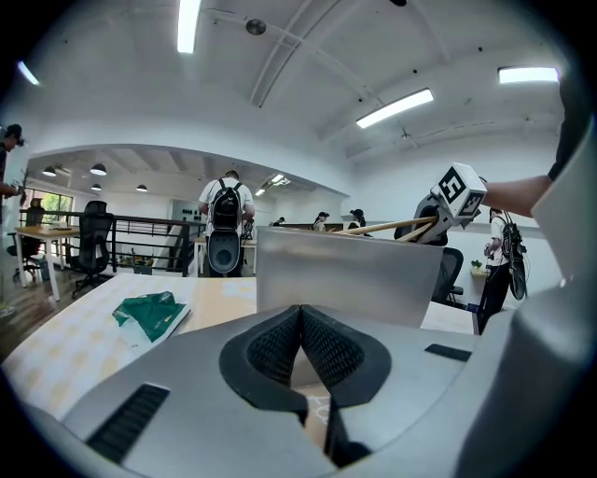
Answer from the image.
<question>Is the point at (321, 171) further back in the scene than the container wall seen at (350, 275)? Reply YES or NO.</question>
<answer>YES</answer>
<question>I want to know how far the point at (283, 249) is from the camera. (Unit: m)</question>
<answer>0.14 m</answer>
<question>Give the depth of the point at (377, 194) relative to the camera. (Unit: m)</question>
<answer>3.10 m</answer>
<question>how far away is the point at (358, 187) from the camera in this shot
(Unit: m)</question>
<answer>3.52 m</answer>
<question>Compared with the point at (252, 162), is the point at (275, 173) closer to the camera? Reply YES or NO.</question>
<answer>NO</answer>
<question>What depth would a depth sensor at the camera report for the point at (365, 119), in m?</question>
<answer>1.75 m</answer>
